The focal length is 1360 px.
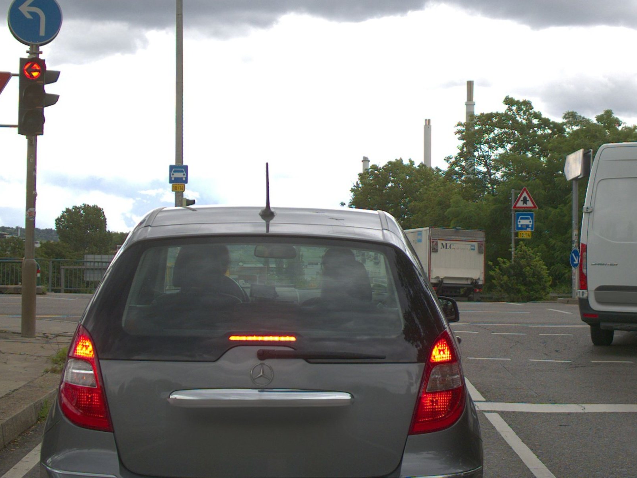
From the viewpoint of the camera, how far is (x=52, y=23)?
15337 mm

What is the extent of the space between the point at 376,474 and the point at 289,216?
1244 millimetres

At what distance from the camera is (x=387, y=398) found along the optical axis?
16.8ft

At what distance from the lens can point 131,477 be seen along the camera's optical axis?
5.09 meters

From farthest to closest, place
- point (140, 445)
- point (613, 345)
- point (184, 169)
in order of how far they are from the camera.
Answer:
1. point (184, 169)
2. point (613, 345)
3. point (140, 445)

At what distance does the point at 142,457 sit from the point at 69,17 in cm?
1109

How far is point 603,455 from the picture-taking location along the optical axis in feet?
29.7

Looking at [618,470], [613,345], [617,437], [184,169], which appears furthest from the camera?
[184,169]

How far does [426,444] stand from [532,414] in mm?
6154

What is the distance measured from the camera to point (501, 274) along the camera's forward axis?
53.7 metres

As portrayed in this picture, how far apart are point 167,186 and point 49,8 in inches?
1111

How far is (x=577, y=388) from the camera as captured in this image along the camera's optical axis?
1294 cm

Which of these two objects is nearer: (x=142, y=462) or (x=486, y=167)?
(x=142, y=462)

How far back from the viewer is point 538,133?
73214 millimetres

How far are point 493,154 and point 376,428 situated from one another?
231 feet

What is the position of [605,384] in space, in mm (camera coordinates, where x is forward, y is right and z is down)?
(13067, 2759, 1392)

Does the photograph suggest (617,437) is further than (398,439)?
Yes

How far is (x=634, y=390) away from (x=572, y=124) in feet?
204

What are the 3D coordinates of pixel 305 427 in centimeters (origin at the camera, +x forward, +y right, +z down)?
(516, -5, 71)

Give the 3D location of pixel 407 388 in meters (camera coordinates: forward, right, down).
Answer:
(5.10, 0.33, 0.56)

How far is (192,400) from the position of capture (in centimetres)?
509

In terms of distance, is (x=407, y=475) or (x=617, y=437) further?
(x=617, y=437)

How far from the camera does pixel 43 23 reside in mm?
15324
